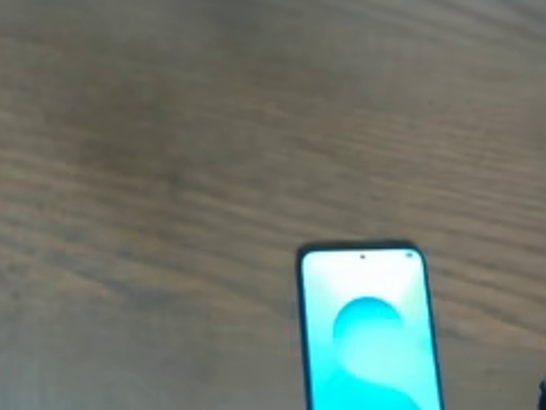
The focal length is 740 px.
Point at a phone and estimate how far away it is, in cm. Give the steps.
Pixel: (370, 336)
Endpoints: (310, 402), (441, 390)
Apparent size = √((441 − 310)² + (402 − 390)²) = 132 px
Actual size ≈ 7.3 cm
Distance from the camera = focal length × actual size / apparent size = 740 × 7.3 / 132 = 40.9 cm
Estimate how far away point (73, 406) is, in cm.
37.8
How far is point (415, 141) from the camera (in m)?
0.457
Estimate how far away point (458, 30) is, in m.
0.488
